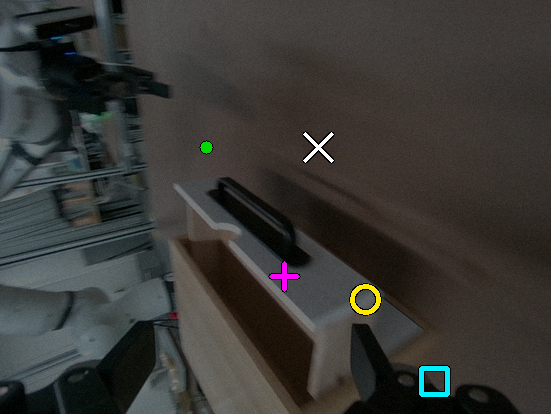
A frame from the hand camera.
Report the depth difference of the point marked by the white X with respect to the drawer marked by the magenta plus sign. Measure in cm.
19.3 centimeters.
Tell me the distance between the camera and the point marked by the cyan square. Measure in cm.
40.6 centimeters.
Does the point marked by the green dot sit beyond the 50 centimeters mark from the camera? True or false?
True.
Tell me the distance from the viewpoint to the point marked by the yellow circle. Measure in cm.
27.4 centimeters.
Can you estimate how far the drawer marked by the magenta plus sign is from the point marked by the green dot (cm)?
62.1 centimeters.
